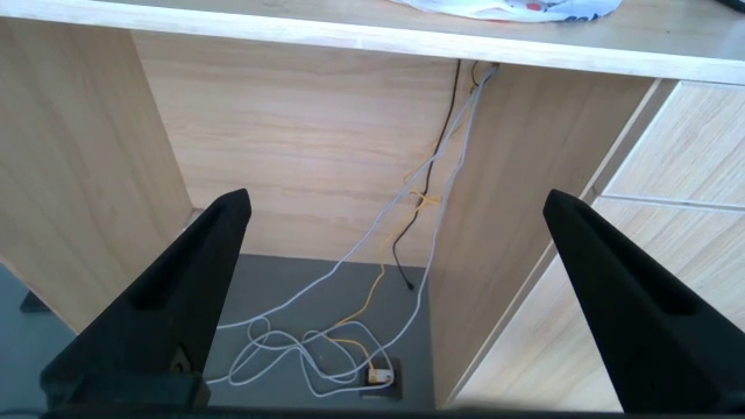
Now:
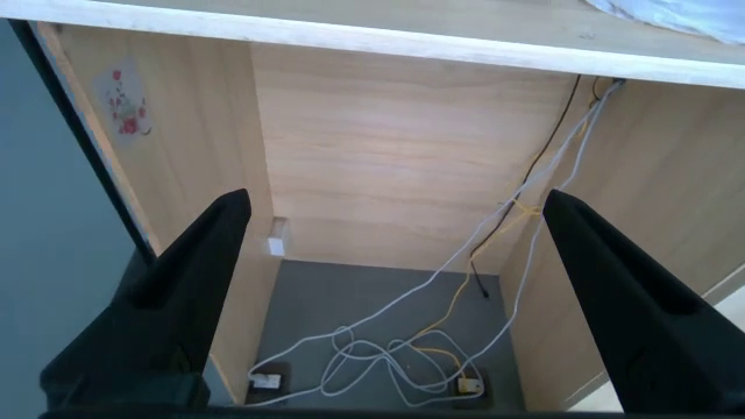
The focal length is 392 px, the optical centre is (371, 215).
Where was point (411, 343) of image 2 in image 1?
[326, 334]
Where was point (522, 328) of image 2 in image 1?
[437, 320]
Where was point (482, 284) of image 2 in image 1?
[406, 276]
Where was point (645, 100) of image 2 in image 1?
[507, 83]
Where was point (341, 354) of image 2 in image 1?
[254, 344]
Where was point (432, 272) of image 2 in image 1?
[359, 265]
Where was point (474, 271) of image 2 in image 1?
[397, 263]
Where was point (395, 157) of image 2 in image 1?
[297, 146]
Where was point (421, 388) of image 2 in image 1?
[330, 378]
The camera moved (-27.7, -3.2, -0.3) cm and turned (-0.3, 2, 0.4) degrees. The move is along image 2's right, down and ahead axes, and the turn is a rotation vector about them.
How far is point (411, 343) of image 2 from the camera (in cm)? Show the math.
Match in image 1: (326, 334)
Lens distortion: small
Without the rotation = (326, 334) rotated by (0.3, -2, -0.4) degrees = (313, 333)
Parallax in x = 313 − 411 = -98 px
Pixels from centre = 313 − 371 = -58 px
Depth = (focal length × move right − pixels from centre × move ahead) ÷ parallax = (392 × (-27.7) − (-58) × (-0.3)) ÷ (-98) = (-10858.4 − 17.4) ÷ (-98) = -10875.8 ÷ (-98) = 111.0 cm
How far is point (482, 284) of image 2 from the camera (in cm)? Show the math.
Match in image 1: (406, 276)
Lens distortion: small
Without the rotation = (406, 276) rotated by (0.3, -2, -0.4) degrees = (393, 274)
Parallax in x = 393 − 482 = -89 px
Pixels from centre = 393 − 371 = 22 px
Depth = (focal length × move right − pixels from centre × move ahead) ÷ parallax = (392 × (-27.7) − 22 × (-0.3)) ÷ (-89) = (-10858.4 − (-6.6)) ÷ (-89) = -10851.8 ÷ (-89) = 121.9 cm
